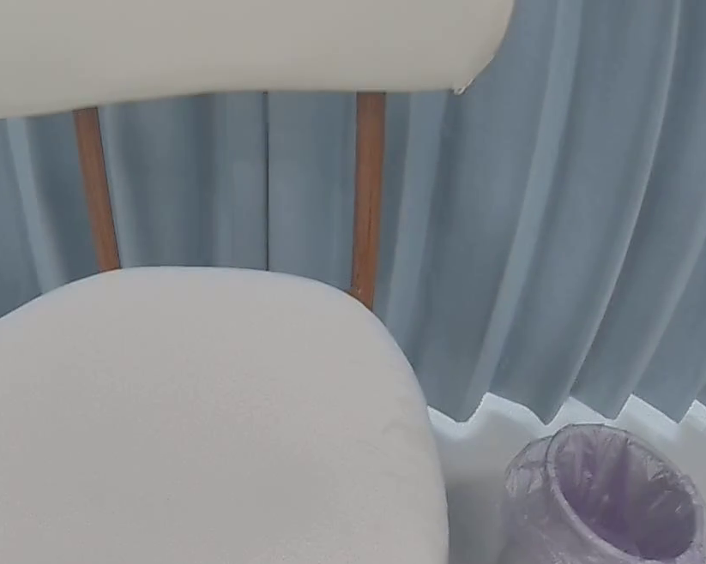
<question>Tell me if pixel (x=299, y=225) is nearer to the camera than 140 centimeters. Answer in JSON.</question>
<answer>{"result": true}</answer>
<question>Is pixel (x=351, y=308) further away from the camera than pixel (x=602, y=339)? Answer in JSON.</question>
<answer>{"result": false}</answer>
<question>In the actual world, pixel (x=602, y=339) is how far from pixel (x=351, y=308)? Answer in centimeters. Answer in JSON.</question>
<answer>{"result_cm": 72.6}</answer>
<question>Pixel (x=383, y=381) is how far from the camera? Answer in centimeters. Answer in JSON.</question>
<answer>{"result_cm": 29.8}</answer>
